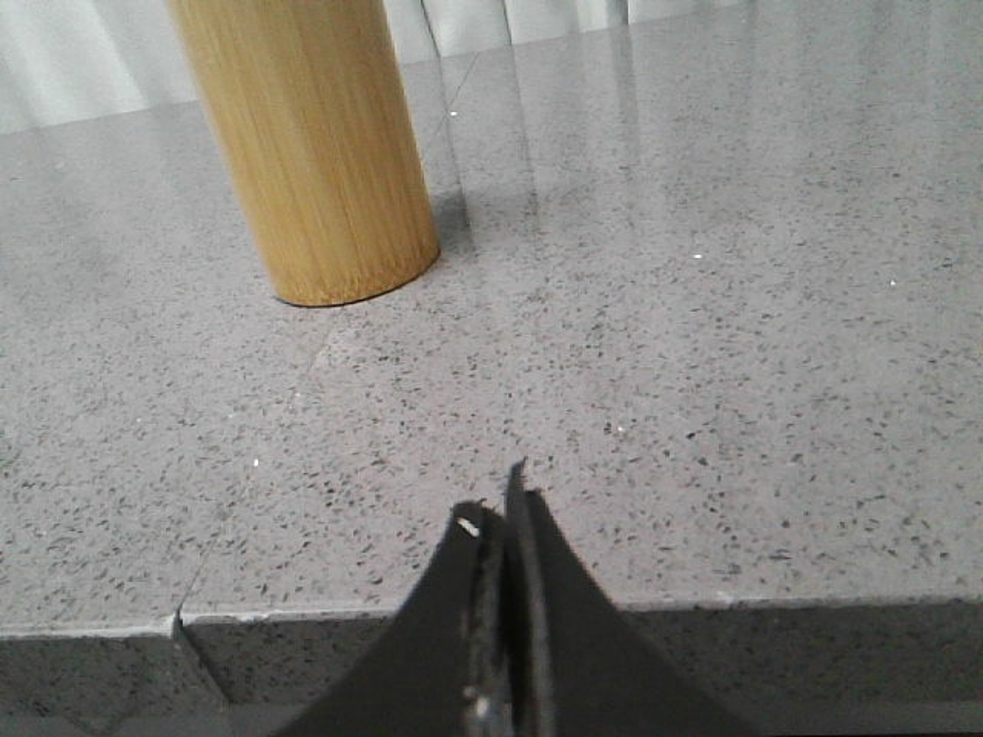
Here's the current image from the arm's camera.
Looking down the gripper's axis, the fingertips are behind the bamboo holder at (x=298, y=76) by 193 millimeters.
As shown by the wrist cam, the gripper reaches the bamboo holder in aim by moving up.
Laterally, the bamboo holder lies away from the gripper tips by 72 millimeters left.
